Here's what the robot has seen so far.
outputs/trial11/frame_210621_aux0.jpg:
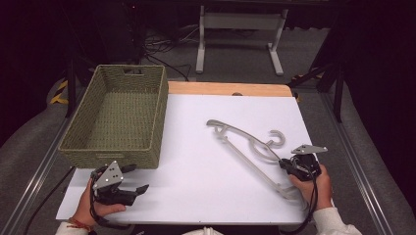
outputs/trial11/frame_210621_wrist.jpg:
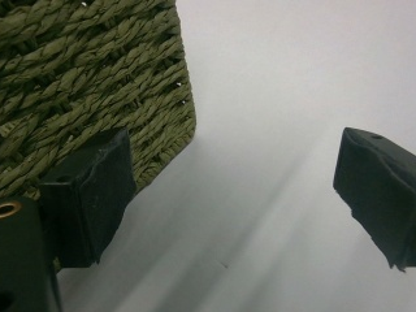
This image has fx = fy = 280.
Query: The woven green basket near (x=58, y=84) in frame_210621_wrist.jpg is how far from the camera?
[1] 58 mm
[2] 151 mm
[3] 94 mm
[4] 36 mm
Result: [3]
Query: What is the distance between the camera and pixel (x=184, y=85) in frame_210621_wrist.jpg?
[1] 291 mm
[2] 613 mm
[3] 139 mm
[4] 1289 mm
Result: [3]
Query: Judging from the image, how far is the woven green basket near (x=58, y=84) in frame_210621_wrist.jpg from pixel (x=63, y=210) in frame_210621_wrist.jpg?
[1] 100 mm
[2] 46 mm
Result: [2]
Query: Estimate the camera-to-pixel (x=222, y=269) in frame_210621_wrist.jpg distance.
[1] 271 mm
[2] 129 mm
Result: [2]
